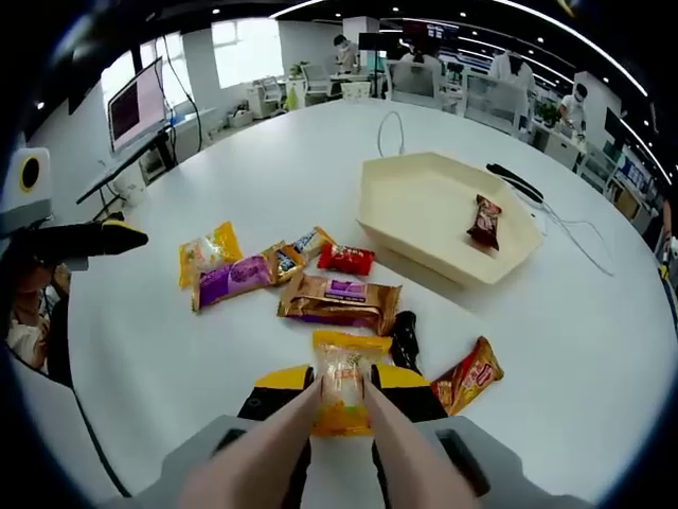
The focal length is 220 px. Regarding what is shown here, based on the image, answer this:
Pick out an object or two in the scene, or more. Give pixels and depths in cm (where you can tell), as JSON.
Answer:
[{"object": "brown wrapper", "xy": [339, 301], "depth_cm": 14.4}, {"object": "yellow snack packet", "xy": [342, 395], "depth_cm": 10.3}, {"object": "yellow-orange packet", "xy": [208, 252], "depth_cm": 18.4}, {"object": "black cable", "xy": [515, 181]}, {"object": "orange-red packet", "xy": [467, 376], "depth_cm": 11.3}, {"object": "purple packet", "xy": [233, 280], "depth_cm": 16.3}]

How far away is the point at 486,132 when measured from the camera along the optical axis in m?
0.507

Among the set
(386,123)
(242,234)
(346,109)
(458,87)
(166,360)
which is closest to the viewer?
(166,360)

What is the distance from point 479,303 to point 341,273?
0.389 feet

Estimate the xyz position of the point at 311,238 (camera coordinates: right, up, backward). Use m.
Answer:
(-0.027, 0.021, -0.196)

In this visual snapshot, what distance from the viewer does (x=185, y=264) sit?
0.185 meters

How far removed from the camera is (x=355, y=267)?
6.94 inches

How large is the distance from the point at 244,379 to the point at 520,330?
0.716 ft

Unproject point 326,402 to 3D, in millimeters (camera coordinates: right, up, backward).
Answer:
(-8, -75, -103)

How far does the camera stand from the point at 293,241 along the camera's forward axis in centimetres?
21.1

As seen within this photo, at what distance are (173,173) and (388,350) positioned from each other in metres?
0.567

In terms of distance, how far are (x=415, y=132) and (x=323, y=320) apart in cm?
47.4

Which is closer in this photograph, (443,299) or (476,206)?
(443,299)

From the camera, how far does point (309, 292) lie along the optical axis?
0.151m

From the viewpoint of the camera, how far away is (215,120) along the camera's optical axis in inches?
131.75

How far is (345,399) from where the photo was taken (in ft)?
0.335

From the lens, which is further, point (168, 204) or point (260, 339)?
point (168, 204)

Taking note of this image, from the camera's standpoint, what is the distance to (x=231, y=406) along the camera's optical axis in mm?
115
